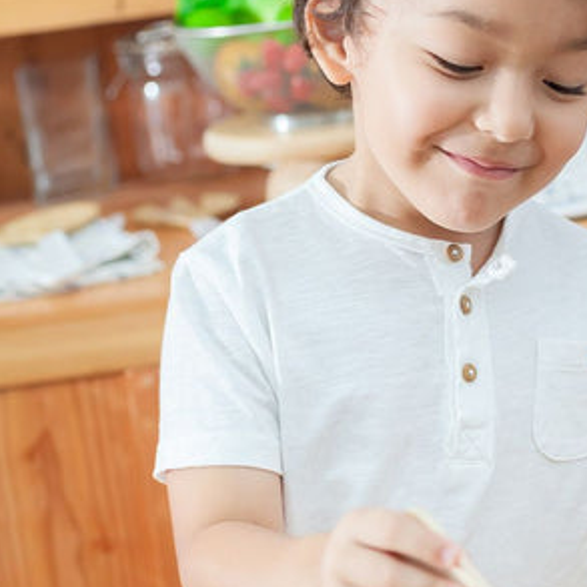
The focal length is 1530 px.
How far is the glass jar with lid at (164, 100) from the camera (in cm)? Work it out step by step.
Opposite edges: (165, 20), (164, 179)
Actual size ≈ 23.9 cm
Size in the image = √((165 − 164)² + (179 − 20)²) = 159 px
Distance from the camera = focal length × actual size ÷ size in the image = 1530 × 23.9 ÷ 159 = 230.0 cm
